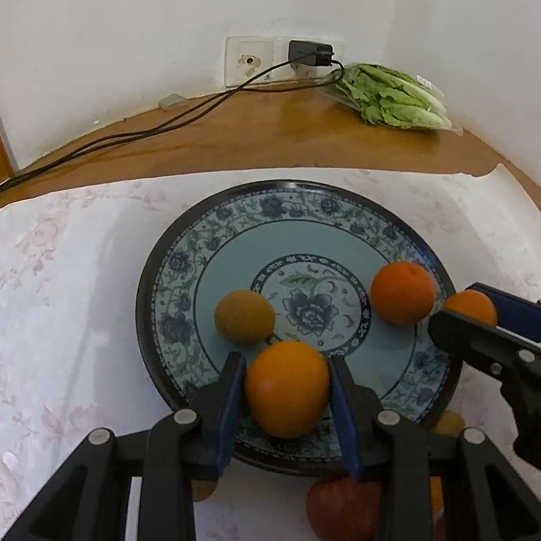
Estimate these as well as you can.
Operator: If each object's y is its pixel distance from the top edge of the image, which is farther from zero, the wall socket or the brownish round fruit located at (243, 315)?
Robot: the brownish round fruit
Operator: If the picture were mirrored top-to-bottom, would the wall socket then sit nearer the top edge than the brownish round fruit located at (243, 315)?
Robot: no
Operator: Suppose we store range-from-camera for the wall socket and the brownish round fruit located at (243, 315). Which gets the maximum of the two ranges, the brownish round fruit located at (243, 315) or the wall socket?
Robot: the wall socket
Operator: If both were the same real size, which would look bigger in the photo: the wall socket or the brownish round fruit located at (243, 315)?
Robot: the brownish round fruit
